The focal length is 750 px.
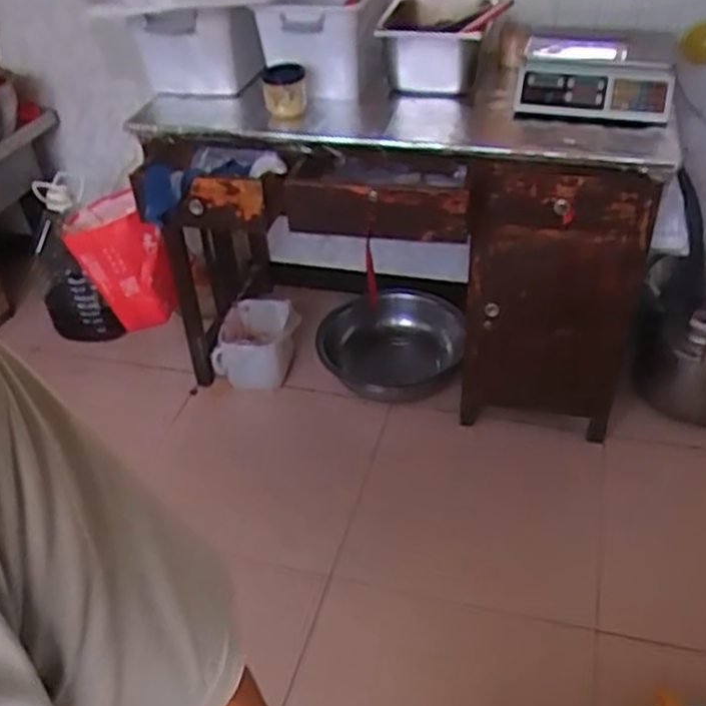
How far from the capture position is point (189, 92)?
187.2cm

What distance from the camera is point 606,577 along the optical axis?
1667 mm

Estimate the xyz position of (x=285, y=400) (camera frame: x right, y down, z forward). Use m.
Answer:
(-0.187, 0.132, 2.097)

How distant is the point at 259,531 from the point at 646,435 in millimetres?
1013

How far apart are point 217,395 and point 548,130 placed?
1169 millimetres

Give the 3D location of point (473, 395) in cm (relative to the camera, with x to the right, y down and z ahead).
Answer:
(32.2, 11.3, 199.3)

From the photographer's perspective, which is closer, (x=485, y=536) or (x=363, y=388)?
(x=485, y=536)

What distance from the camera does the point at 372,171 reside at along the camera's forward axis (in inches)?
71.57

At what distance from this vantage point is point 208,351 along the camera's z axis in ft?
6.894

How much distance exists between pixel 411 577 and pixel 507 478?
14.93 inches

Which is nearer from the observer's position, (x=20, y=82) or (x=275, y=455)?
(x=275, y=455)

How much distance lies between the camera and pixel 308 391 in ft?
6.893

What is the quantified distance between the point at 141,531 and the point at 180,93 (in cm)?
173.8

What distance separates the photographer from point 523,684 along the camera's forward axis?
1516 mm

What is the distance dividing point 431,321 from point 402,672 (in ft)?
3.306

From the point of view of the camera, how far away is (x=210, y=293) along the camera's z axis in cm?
228.9

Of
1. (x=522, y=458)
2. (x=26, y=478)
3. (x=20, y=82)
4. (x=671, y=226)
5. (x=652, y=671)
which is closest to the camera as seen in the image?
(x=26, y=478)

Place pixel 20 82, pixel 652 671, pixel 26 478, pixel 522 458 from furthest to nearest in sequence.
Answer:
pixel 20 82 > pixel 522 458 > pixel 652 671 > pixel 26 478

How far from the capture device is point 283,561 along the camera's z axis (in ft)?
5.686

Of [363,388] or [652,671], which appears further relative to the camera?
[363,388]

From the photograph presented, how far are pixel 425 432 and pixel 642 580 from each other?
0.643m

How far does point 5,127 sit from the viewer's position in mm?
2270

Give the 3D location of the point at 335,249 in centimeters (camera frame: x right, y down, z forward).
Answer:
(-5.3, -32.5, 235.9)
